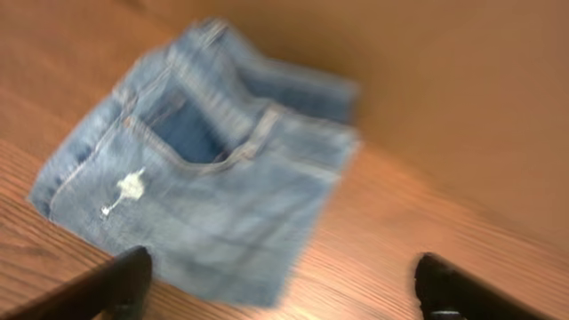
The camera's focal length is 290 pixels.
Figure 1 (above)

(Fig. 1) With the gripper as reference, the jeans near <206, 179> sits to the left.
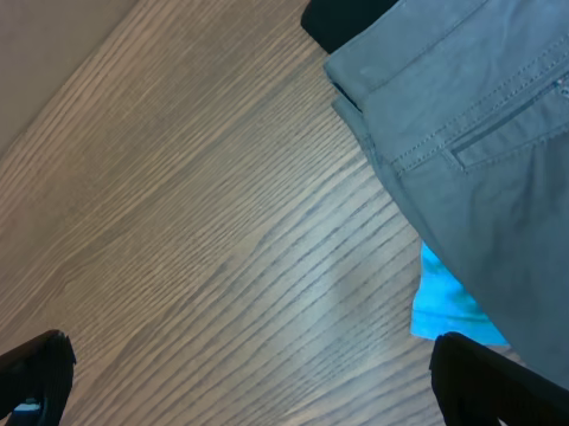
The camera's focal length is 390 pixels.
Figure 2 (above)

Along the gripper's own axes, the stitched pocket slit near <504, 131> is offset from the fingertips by 15 centimetres right, 2 centimetres up and 15 centimetres forward.
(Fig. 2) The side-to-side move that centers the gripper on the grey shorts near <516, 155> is 15 centimetres right.
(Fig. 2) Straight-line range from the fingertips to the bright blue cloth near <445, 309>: 20 centimetres.
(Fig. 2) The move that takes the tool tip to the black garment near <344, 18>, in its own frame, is 7 centimetres right, 8 centimetres up and 24 centimetres forward.
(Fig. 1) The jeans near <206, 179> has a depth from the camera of 24 centimetres.
